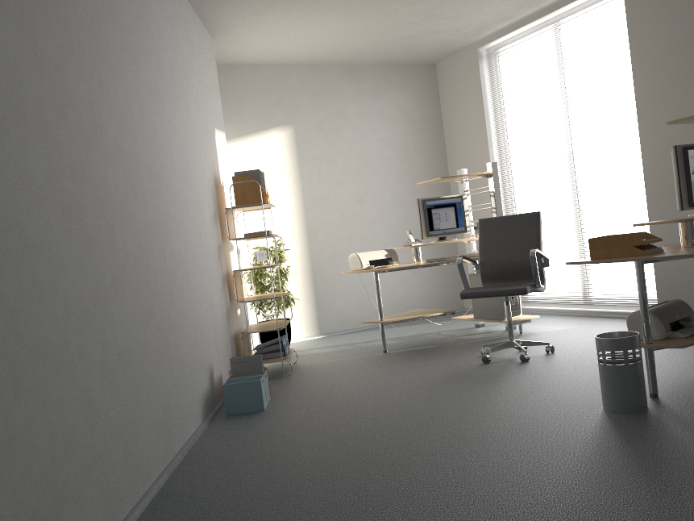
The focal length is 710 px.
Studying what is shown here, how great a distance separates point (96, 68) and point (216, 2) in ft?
9.15

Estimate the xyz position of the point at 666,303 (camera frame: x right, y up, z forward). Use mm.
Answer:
(1768, -239, 3990)

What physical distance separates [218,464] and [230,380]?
1271 millimetres

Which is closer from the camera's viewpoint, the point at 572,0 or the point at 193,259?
the point at 193,259

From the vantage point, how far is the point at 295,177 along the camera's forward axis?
7.75 metres

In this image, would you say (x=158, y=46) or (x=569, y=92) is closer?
(x=158, y=46)

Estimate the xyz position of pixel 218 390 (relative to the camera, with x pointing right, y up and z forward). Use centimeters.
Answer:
(-88, -88, 483)

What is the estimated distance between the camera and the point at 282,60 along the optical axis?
7.57 meters

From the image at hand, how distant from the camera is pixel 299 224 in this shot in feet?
25.4

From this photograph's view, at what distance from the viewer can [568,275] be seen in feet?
24.1

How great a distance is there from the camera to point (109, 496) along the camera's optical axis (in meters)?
2.63

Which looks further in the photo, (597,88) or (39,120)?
(597,88)

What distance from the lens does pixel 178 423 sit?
3721 millimetres

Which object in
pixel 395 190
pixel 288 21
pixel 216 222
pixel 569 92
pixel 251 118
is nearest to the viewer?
pixel 216 222

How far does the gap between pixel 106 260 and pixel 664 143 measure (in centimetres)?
480

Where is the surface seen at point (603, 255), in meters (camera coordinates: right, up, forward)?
(1.37, 0.03, 3.85)

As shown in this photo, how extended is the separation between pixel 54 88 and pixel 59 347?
95 cm

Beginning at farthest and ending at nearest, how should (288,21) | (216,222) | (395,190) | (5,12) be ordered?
1. (395,190)
2. (288,21)
3. (216,222)
4. (5,12)

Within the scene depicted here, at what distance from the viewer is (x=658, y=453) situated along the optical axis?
287 cm

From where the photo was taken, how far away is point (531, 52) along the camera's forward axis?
7259 mm

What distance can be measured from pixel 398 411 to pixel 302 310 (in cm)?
377

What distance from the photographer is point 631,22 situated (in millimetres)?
6088

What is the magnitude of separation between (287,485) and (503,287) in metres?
2.55
